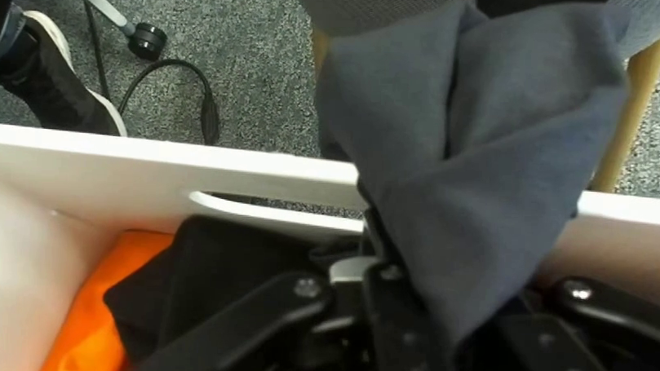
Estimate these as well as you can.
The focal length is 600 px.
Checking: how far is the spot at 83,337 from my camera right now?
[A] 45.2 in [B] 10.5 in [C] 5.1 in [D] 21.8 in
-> B
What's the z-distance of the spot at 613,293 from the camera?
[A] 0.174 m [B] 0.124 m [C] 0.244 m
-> B
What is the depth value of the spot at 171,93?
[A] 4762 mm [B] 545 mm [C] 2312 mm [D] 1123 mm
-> D
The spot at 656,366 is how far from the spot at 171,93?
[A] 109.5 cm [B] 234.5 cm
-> A
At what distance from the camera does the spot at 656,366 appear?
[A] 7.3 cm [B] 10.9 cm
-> B
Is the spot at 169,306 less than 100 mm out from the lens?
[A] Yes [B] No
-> B
